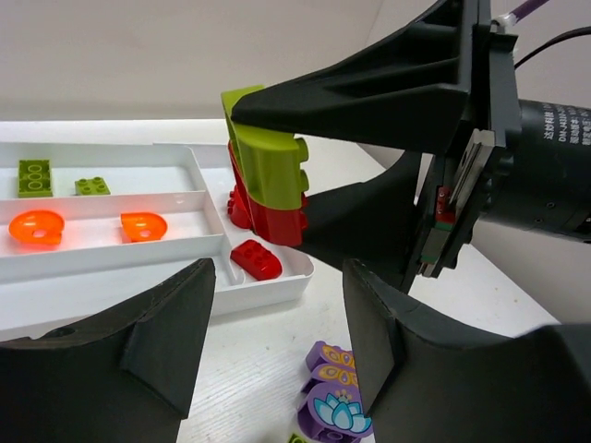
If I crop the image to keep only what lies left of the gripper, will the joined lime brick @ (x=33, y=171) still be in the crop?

Yes

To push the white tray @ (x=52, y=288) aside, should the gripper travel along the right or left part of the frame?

Left

